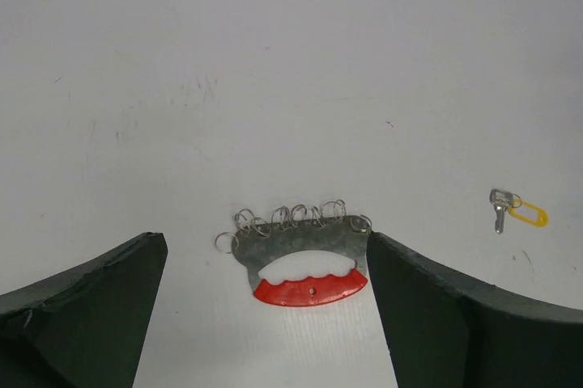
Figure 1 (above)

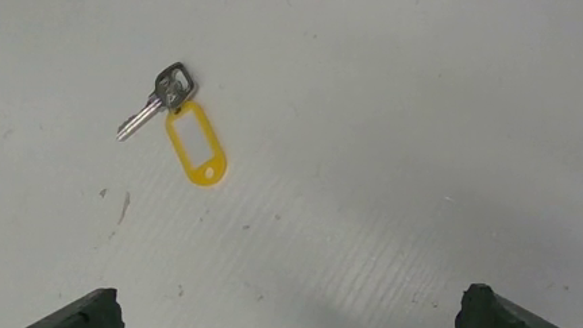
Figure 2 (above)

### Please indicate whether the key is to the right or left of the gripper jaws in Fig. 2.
Left

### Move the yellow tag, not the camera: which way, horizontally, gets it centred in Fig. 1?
Left

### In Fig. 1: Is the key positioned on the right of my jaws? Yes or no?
Yes

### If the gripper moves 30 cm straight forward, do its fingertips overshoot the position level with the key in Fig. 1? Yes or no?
Yes

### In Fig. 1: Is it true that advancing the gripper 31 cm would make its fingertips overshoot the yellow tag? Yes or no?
Yes

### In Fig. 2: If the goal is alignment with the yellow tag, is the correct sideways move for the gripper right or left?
Left

